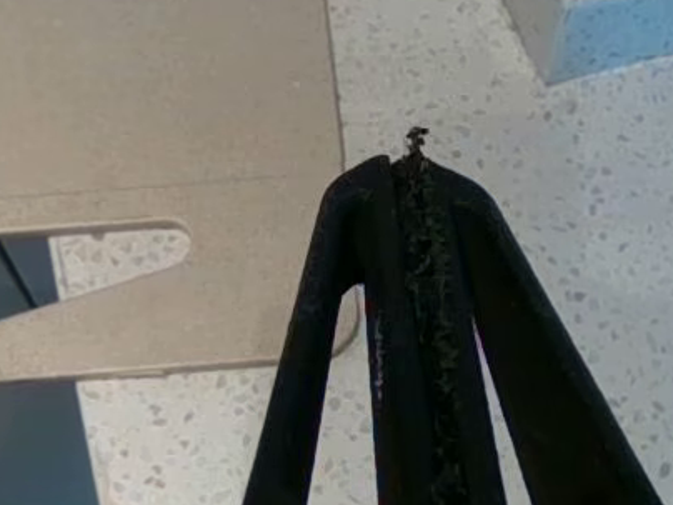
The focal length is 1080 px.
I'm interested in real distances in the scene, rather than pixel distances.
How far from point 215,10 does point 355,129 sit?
6.8cm

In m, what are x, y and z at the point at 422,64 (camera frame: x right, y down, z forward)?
(0.028, -0.065, 0.374)

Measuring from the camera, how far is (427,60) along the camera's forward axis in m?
0.374

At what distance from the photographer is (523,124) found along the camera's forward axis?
0.363 metres

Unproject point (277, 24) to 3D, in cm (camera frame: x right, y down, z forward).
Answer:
(-2.2, -8.0, 37.8)

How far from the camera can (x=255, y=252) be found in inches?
13.33

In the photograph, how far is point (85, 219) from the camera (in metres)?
0.345

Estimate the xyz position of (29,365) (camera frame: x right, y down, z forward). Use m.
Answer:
(-0.091, 0.033, 0.315)

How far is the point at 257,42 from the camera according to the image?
1.230 ft

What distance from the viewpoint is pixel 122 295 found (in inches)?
12.93

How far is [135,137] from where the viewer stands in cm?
35.8

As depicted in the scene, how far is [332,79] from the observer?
370mm

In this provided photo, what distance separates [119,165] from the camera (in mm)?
353

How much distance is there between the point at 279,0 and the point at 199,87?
1.78 inches
